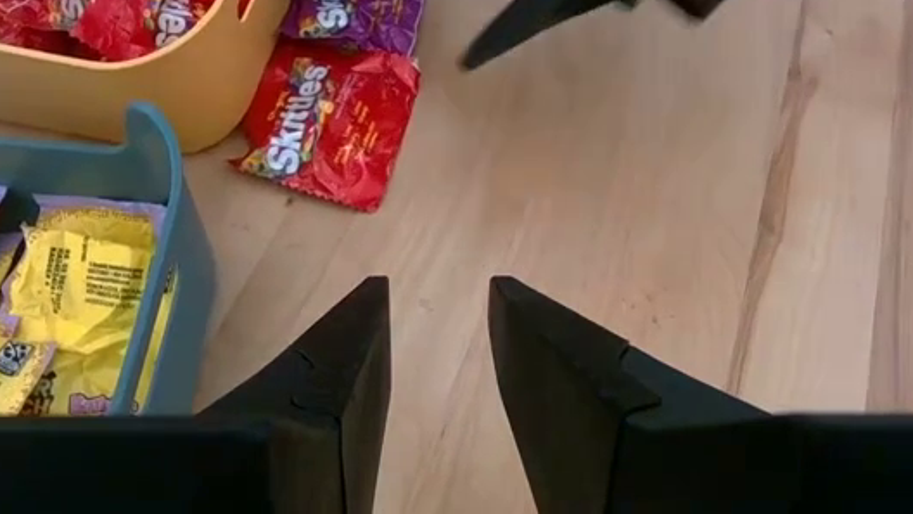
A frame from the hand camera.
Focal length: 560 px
* **the red packet at [325, 122] width, estimated:** 7.2 cm
